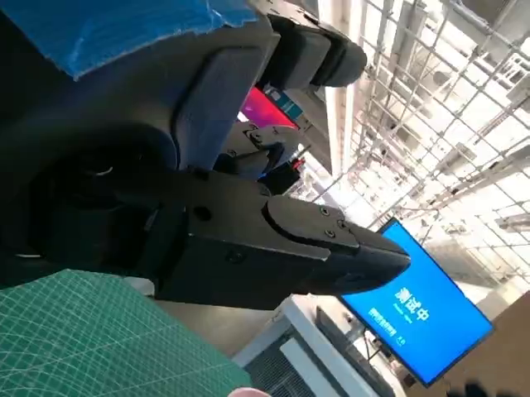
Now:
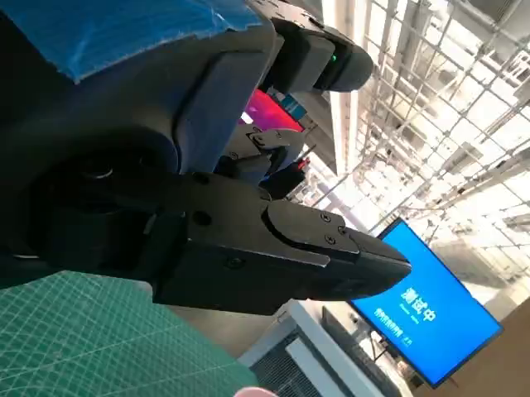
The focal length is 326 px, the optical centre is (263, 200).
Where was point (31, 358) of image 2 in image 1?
[20, 359]
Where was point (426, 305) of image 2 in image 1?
[419, 305]
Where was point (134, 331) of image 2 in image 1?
[127, 331]
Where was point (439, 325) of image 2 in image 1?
[432, 324]
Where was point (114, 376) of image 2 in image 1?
[106, 377]
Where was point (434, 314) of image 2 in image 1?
[427, 314]
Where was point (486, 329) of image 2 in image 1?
[478, 329]
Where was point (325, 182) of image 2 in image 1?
[320, 182]
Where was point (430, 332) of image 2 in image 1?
[423, 331]
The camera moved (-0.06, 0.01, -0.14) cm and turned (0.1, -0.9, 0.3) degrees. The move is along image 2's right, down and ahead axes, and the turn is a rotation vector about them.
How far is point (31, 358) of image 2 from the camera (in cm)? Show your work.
Match in image 1: (20, 359)
Lens distortion: small
Corrected for the turn = (20, 359) rotated by (-0.1, 0.9, -0.3) degrees = (28, 359)
Parallax in x = 28 - 31 = -3 px, too small to triangulate
Estimated depth: about 26.1 cm
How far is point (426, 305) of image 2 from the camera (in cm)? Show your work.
Match in image 1: (419, 305)
Lens distortion: small
Corrected for the turn = (419, 305) rotated by (-0.1, 0.9, -0.3) degrees = (426, 306)
Parallax in y = 306 - 305 = 1 px, too small to triangulate
Estimated depth: about 108.5 cm
